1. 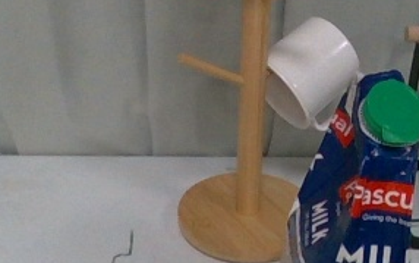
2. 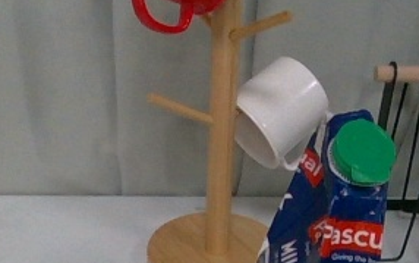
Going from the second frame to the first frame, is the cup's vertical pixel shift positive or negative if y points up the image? Positive
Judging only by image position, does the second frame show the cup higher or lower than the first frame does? Lower
